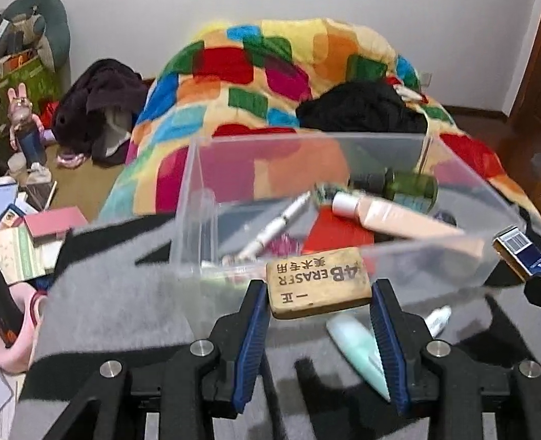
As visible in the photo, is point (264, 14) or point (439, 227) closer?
point (439, 227)

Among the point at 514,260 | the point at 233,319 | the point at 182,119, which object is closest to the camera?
the point at 233,319

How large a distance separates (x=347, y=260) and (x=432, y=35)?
2.052 meters

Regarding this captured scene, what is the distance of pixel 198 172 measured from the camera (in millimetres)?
267

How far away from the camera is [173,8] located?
4.314 feet

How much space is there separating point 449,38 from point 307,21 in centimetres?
137.9

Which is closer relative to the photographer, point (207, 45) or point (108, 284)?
point (108, 284)

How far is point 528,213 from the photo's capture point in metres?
0.301

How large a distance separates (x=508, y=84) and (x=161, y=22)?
8.135 ft

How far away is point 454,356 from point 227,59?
822mm

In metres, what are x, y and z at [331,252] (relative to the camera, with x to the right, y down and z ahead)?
(0.025, 0.013, 0.127)

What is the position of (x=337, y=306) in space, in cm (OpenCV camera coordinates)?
(2.5, 3.3, 11.5)

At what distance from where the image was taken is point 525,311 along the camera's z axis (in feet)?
0.675

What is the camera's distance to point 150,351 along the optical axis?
19.6cm

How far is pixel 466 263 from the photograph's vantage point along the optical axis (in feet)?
0.665

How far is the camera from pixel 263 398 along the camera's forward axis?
0.174 m

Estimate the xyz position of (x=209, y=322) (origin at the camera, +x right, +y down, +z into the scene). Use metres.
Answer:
(-0.041, 0.065, 0.193)

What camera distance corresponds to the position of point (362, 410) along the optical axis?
0.538ft

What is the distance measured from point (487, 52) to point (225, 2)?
1775mm

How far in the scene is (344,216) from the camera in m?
0.296

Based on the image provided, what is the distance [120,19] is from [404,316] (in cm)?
182.9

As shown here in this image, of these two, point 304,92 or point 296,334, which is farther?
point 304,92

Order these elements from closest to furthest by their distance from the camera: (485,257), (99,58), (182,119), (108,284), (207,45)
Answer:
(485,257)
(108,284)
(182,119)
(207,45)
(99,58)
